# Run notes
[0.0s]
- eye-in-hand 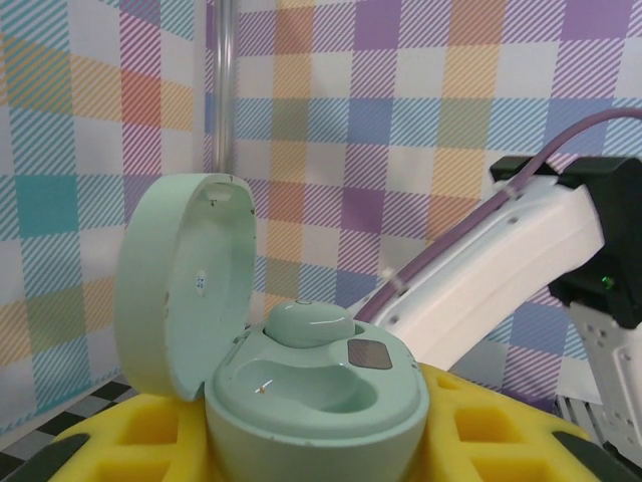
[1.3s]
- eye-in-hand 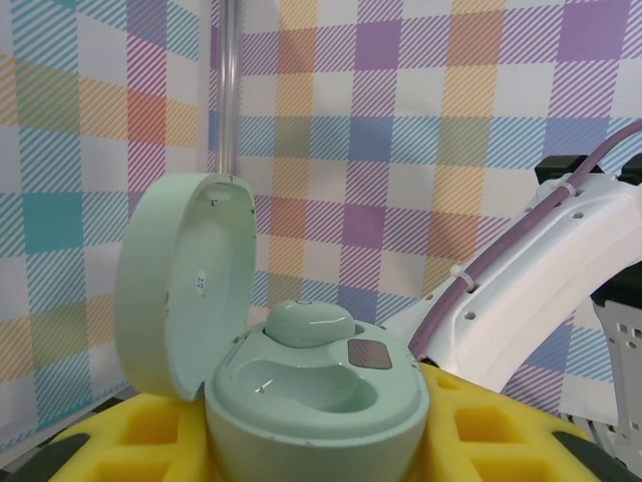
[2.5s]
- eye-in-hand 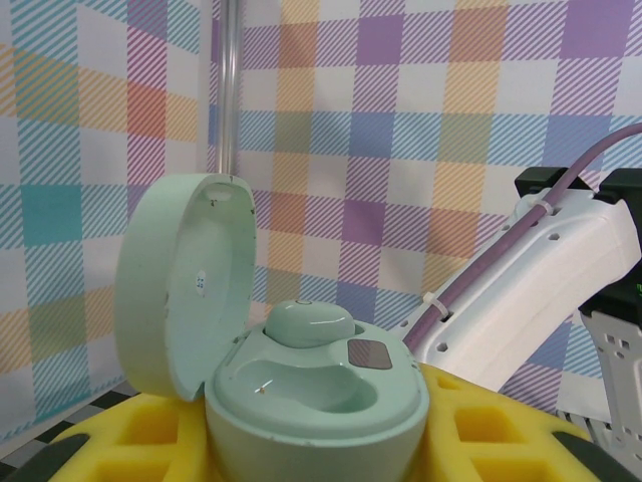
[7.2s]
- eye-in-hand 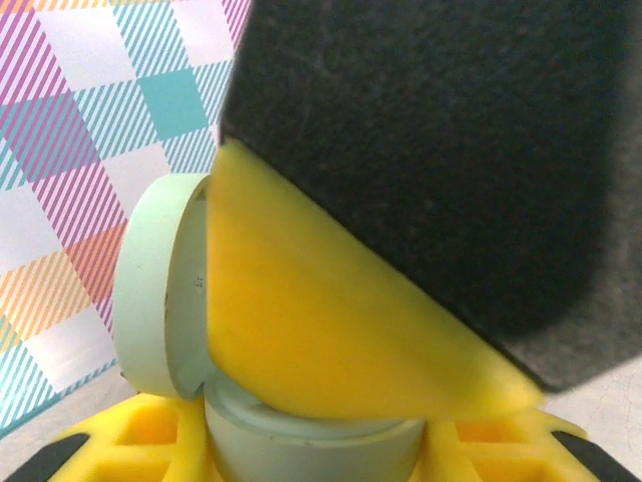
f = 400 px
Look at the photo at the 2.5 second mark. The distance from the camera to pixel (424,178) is 757 mm.
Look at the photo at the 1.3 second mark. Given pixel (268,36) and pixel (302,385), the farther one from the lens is pixel (268,36).
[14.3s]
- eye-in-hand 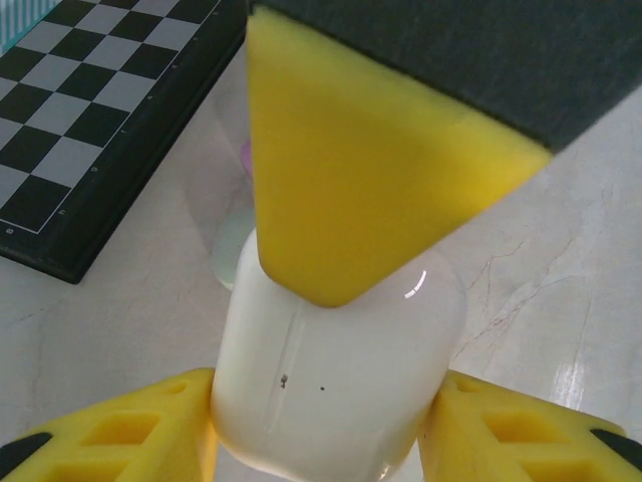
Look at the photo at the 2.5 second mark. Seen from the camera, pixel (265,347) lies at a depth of 81 mm.
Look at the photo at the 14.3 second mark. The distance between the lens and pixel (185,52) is 353 mm.
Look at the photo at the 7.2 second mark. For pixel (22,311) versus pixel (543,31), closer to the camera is pixel (543,31).
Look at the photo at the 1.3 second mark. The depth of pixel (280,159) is 879 mm.
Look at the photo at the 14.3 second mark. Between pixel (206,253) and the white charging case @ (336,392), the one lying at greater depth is pixel (206,253).
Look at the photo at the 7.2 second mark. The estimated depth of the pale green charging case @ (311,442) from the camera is 52 mm.
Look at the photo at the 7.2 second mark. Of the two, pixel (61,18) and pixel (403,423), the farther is pixel (61,18).
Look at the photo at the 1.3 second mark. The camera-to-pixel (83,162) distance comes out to 617 mm.
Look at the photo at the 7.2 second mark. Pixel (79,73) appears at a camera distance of 491 mm.
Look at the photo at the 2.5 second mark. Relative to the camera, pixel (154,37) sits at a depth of 705 mm.
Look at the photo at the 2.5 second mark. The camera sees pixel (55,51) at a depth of 556 mm.
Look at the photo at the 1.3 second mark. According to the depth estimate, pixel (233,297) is 97 mm from the camera.
